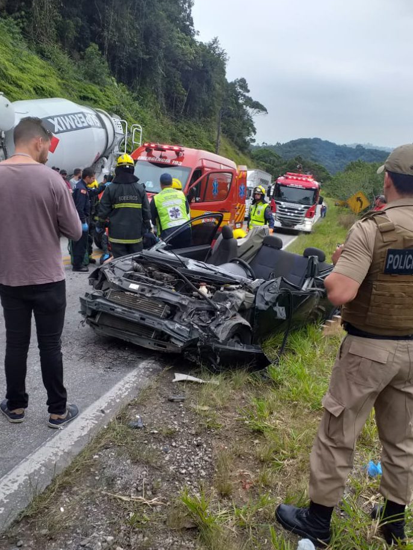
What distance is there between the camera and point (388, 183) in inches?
85.0

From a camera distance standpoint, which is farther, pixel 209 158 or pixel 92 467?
pixel 209 158

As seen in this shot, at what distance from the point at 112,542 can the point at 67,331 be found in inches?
116

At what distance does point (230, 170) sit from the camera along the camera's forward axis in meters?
11.6

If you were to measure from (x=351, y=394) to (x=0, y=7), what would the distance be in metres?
23.0

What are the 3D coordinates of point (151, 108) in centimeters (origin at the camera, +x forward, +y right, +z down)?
(2940, -356, -1074)

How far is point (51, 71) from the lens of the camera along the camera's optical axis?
757 inches

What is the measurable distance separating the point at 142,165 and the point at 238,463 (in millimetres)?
8232

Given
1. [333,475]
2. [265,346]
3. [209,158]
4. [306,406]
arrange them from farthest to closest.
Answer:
1. [209,158]
2. [265,346]
3. [306,406]
4. [333,475]

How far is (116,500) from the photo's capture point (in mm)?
2500

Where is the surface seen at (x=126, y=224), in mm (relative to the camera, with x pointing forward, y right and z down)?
(6089, -1070, -674)

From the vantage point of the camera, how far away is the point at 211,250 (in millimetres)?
6169

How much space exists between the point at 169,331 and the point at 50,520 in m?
1.94

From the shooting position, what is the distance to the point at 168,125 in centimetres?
3158

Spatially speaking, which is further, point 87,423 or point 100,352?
point 100,352

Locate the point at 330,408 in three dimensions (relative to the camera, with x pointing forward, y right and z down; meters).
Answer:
(2.16, 0.59, 0.64)

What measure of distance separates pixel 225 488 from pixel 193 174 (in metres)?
8.17

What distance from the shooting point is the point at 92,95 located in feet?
68.9

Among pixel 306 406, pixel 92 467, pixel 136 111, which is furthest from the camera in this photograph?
pixel 136 111

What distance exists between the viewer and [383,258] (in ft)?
6.68

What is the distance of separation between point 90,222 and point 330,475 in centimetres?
678

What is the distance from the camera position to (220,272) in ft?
16.1

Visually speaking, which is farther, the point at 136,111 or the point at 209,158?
the point at 136,111
